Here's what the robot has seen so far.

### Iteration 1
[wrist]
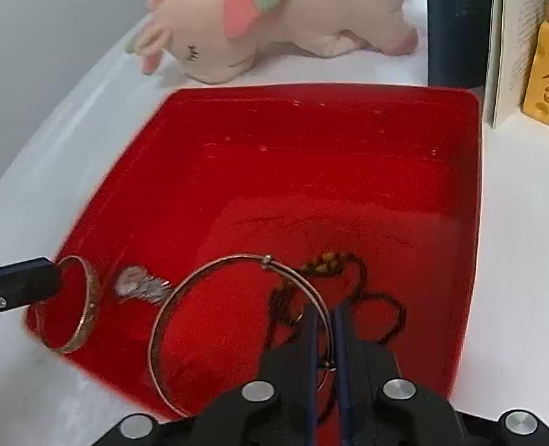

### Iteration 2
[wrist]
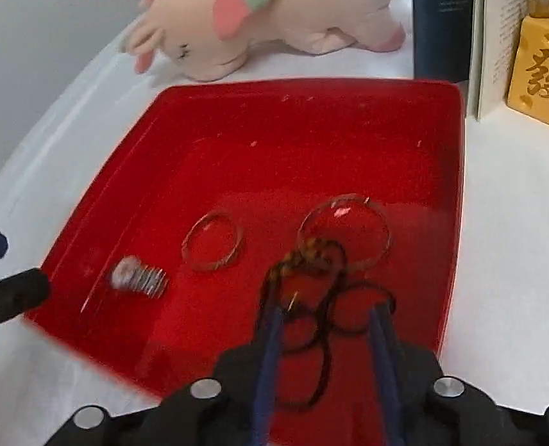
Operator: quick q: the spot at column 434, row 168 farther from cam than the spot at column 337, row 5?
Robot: no
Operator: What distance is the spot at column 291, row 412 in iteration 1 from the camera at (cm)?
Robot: 7.5cm
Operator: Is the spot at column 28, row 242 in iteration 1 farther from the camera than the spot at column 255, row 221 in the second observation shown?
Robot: yes
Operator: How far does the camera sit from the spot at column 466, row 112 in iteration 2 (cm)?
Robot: 28.9cm
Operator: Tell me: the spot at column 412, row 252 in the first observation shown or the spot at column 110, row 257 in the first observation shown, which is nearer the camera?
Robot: the spot at column 412, row 252 in the first observation shown
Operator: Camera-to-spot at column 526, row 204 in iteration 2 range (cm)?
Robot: 23.2cm
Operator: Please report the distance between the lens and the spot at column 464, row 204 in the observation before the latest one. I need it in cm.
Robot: 22.7cm
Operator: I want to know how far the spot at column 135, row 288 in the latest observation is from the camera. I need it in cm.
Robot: 27.6cm
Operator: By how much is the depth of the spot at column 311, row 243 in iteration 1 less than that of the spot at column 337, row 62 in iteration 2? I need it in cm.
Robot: 12.6cm
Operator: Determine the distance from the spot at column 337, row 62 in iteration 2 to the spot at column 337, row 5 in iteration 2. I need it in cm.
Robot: 6.7cm
